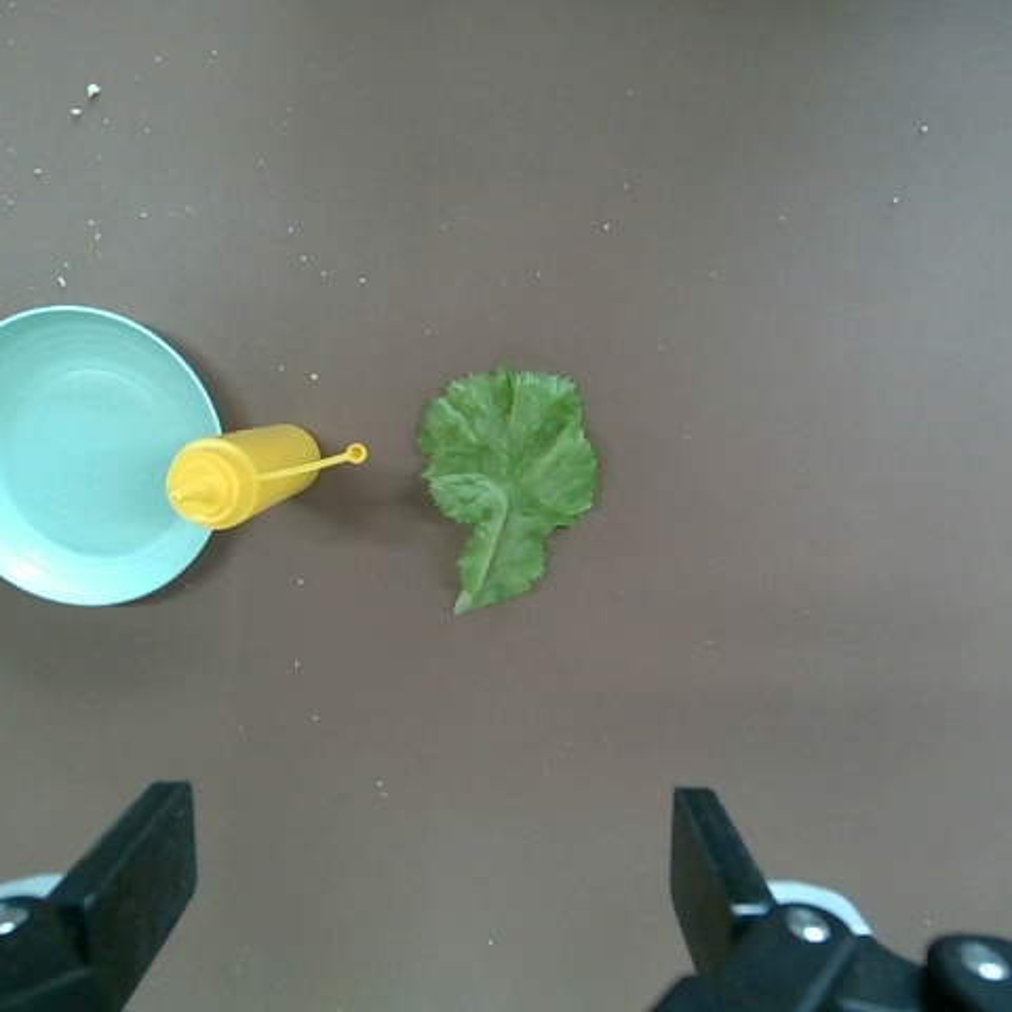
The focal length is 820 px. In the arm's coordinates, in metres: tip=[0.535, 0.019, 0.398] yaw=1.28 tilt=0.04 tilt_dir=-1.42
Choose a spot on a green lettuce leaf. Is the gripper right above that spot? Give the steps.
Green lettuce leaf: at (511, 473)
Going straight down, the gripper lands at: (491, 524)
Offset right in the picture ≈ 0.014 m
Offset up in the picture ≈ 0.033 m
Picture right, in the arm's axes = (cos(yaw), sin(yaw)) = (cos(1.28), sin(1.28)) = (0.287, 0.958)
Picture up, in the arm's axes = (-sin(yaw), cos(yaw)) = (-0.958, 0.287)
Move = offset right × picture right + offset up × picture up = 0.014 × (0.287, 0.958) + 0.033 × (-0.958, 0.287) = (-0.028, 0.023) m
Goal = tip + move = (0.535, 0.019) + (-0.028, 0.023) = (0.507, 0.042) m
Length of the move = √((-0.028)² + 0.023²) = 0.036 m
Lined up (within 0.02 m)? 0.036 ≥ 0.02, so no
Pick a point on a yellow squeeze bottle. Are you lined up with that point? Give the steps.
Yellow squeeze bottle: at (224, 479)
Going straight down, the gripper lands at: (491, 524)
Offset right in the picture ≈ -0.128 m
Offset up in the picture ≈ 0.044 m
Picture right, in the arm's axes = (cos(yaw), sin(yaw)) = (cos(1.28), sin(1.28)) = (0.287, 0.958)
Picture up, in the arm's axes = (-sin(yaw), cos(yaw)) = (-0.958, 0.287)
Move = offset right × picture right + offset up × picture up = -0.128 × (0.287, 0.958) + 0.044 × (-0.958, 0.287) = (-0.079, -0.110) m
Goal = tip + move = (0.535, 0.019) + (-0.079, -0.110) = (0.456, -0.091) m
Length of the move = √((-0.079)² + (-0.110)²) = 0.135 m
Lined up (within 0.02 m)? 0.135 ≥ 0.02, so no
